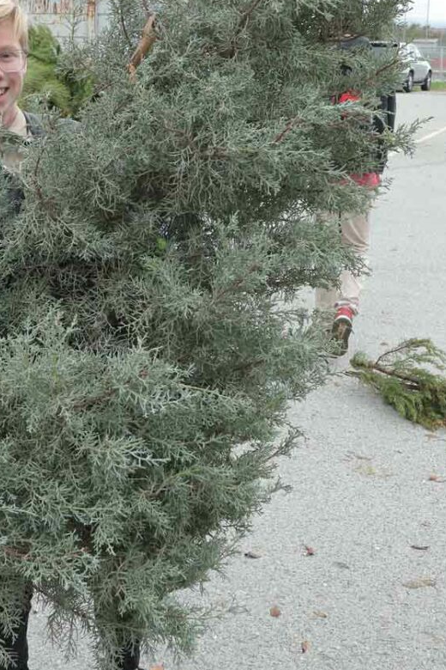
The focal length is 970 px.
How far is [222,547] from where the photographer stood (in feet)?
7.95

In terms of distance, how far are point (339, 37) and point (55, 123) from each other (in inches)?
27.2

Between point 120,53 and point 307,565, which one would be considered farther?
point 307,565

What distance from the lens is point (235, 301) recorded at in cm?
208

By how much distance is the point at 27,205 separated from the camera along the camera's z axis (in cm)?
210

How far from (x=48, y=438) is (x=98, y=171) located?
57 centimetres

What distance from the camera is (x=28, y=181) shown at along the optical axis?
2086mm

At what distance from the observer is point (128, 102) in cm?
214

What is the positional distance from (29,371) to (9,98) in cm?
84

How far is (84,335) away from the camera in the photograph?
2.18 metres

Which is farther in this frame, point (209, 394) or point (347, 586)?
point (347, 586)

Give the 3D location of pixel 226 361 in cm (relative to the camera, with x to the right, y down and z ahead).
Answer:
(1, 6, 222)

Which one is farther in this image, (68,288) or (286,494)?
(286,494)

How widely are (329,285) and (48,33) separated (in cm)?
392

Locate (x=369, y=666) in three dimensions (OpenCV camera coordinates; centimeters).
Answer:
(46, 104, 322)

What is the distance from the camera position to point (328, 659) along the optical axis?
325 centimetres

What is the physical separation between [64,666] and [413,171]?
1241 cm

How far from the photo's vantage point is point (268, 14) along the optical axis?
2.07 m

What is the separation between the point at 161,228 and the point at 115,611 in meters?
0.86

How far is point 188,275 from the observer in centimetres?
216

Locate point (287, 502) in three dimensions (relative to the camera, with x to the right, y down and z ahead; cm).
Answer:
(27, 71, 423)

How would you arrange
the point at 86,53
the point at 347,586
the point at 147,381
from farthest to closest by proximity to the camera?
the point at 347,586 → the point at 86,53 → the point at 147,381

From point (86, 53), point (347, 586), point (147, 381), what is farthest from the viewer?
point (347, 586)
